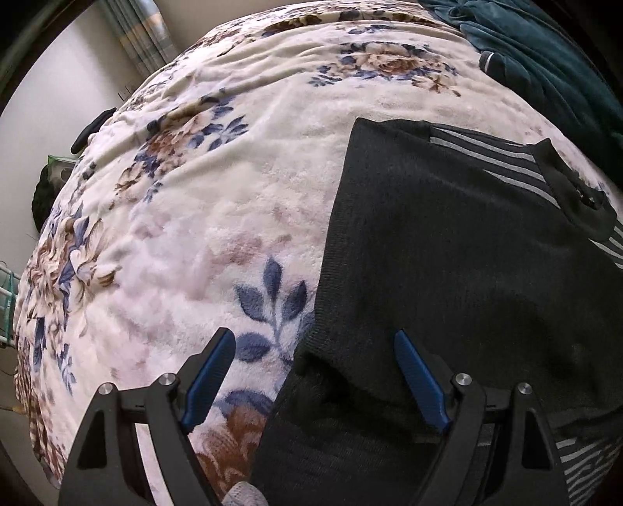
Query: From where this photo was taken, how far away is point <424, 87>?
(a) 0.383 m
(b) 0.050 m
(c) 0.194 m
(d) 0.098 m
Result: (c) 0.194 m
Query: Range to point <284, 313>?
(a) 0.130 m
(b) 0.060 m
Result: (a) 0.130 m
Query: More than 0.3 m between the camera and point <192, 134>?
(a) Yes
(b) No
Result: (b) No
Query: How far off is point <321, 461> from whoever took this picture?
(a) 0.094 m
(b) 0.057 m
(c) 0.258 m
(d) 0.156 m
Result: (a) 0.094 m
